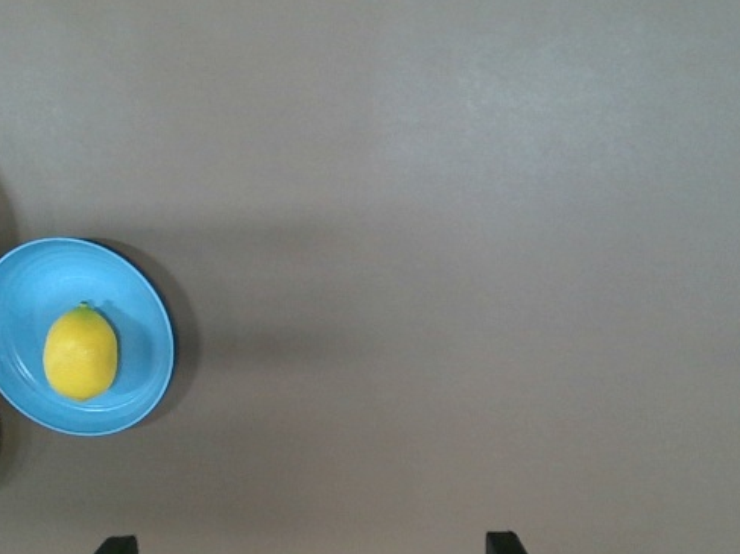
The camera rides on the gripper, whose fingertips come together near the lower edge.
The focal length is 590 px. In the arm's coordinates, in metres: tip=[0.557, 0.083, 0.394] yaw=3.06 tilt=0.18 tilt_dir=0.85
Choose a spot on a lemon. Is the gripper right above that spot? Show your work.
Lemon: pixel (81, 340)
Spot straight below the gripper: (382, 282)
Error right in the picture ~ -0.265 m
Error up in the picture ~ -0.043 m
Picture right, in the arm's axes = (cos(yaw), sin(yaw)) = (cos(3.06), sin(3.06)) = (-0.997, 0.082)
Picture up, in the arm's axes = (-sin(yaw), cos(yaw)) = (-0.082, -0.997)
Move = error right * picture right + error up * picture up = -0.265 * (-0.997, 0.082) + (-0.043) * (-0.082, -0.997) = (0.268, 0.021) m
New position = tip + move = (0.557, 0.083) + (0.268, 0.021) = (0.825, 0.104) m
Distance to move = sqrt(0.268**2 + 0.021**2) = 0.269 m
Lined up (within 0.02 m)? 0.269 >= 0.02, so no
